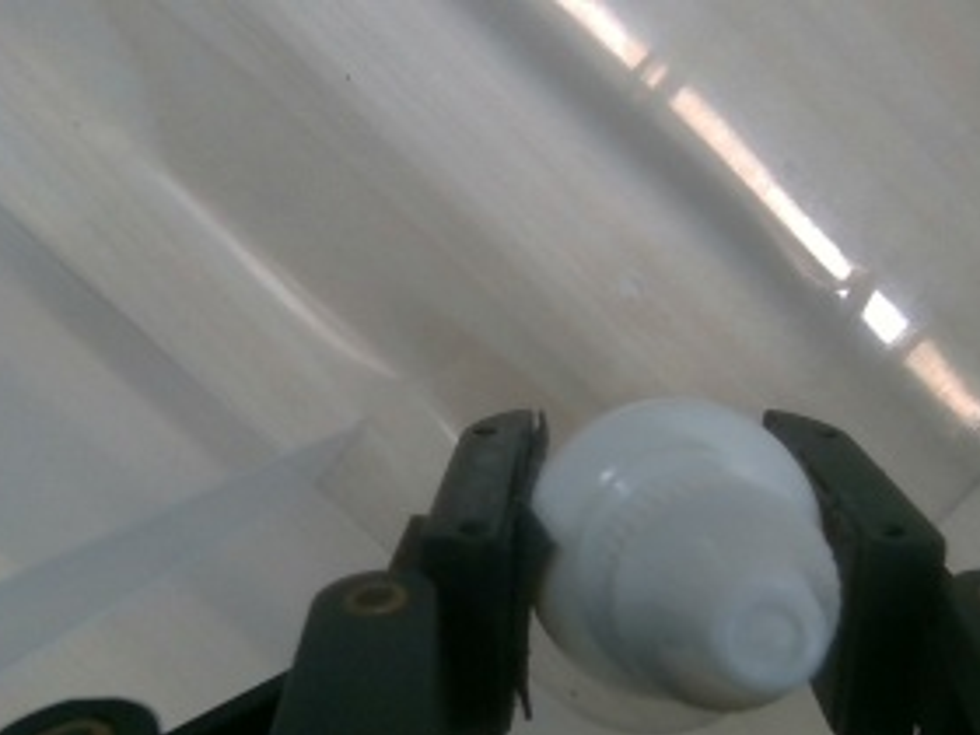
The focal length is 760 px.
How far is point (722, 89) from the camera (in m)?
0.132
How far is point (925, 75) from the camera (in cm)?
13.0
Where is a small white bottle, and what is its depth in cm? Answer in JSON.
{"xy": [687, 603], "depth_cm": 6.6}
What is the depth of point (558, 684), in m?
0.155
